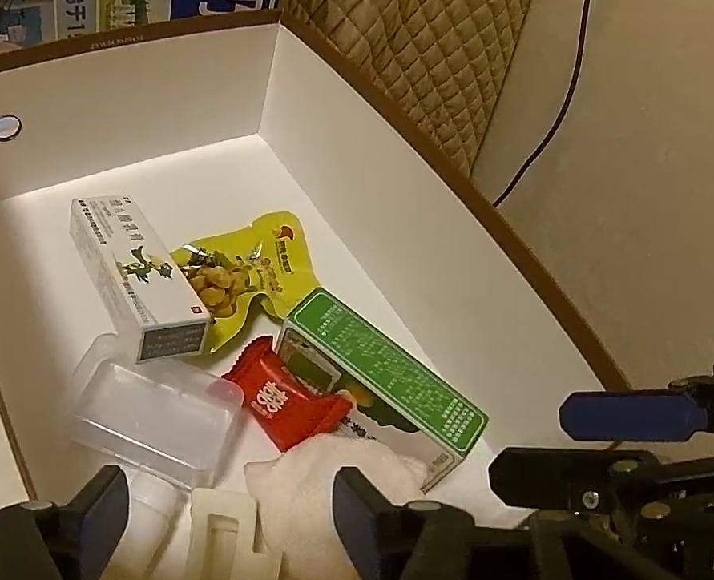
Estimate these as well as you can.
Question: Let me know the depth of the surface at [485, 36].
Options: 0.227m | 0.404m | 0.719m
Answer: 0.719m

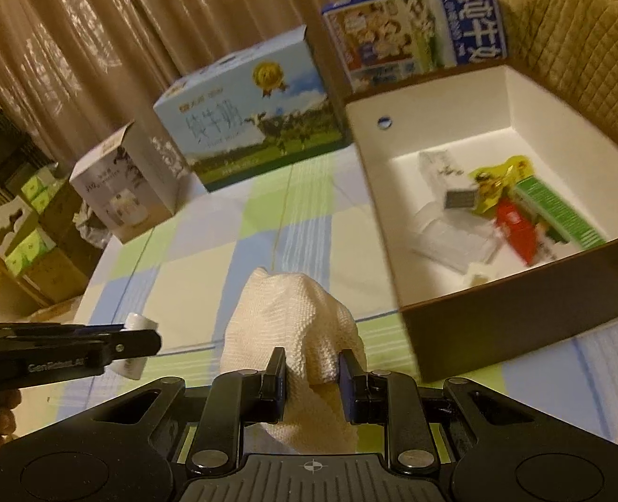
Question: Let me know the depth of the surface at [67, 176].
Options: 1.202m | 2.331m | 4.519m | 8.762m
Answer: 1.202m

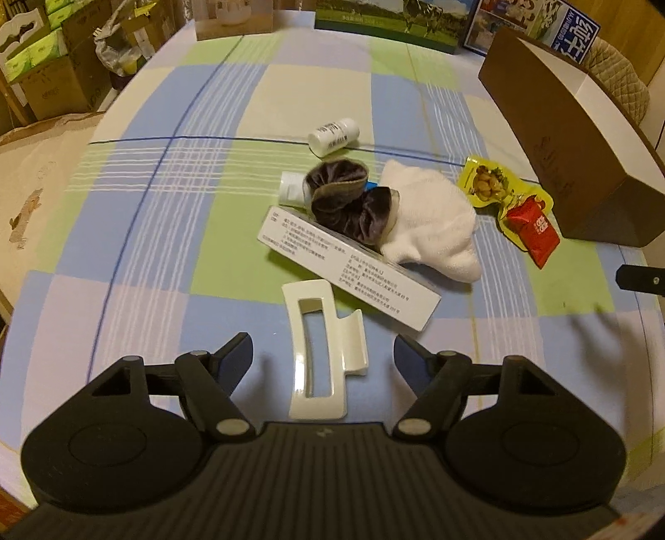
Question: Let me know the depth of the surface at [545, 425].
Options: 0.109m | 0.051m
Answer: 0.051m

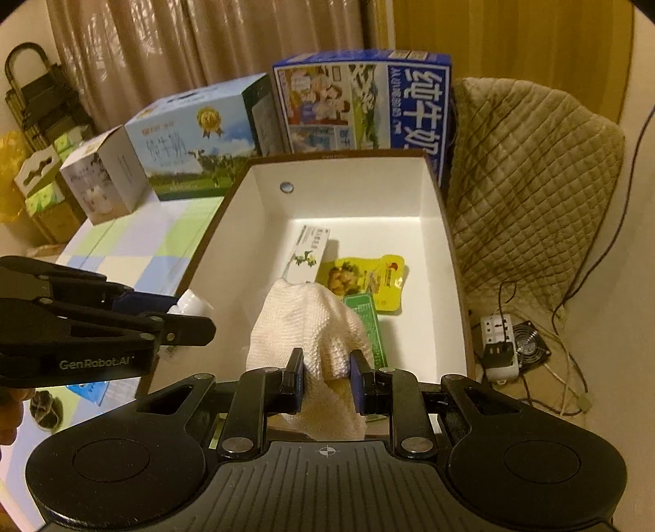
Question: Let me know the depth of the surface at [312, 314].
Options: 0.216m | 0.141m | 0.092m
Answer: 0.141m

